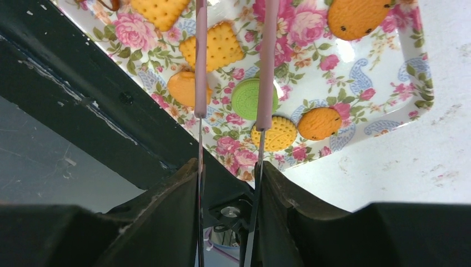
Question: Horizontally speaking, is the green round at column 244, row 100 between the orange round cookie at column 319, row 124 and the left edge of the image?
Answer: yes

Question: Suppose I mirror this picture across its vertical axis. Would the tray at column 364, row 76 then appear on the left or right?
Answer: left

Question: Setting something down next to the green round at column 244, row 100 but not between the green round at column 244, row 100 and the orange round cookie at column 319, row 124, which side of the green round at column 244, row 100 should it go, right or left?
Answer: left

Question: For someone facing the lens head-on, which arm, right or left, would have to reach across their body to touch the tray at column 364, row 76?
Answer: right

